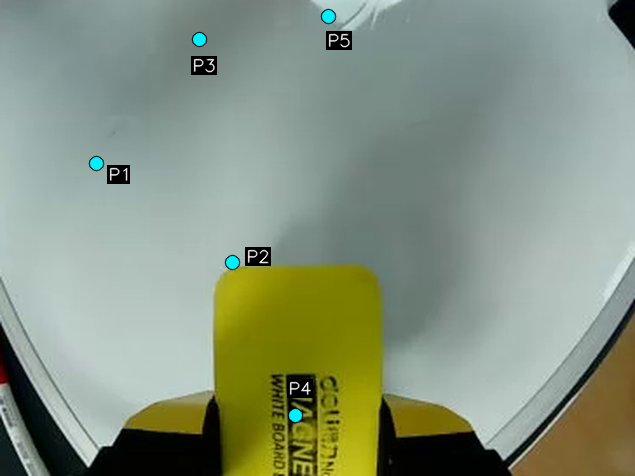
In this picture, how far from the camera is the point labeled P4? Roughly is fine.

Depth: 9 centimeters.

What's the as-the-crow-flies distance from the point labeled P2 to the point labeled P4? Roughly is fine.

Estimated: 9 centimeters.

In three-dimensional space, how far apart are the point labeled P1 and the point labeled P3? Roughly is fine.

Around 9 centimeters.

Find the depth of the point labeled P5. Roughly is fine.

About 19 centimeters from the camera.

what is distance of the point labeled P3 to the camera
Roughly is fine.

19 centimeters from the camera.

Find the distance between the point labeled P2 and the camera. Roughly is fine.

17 centimeters.

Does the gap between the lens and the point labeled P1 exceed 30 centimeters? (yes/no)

No

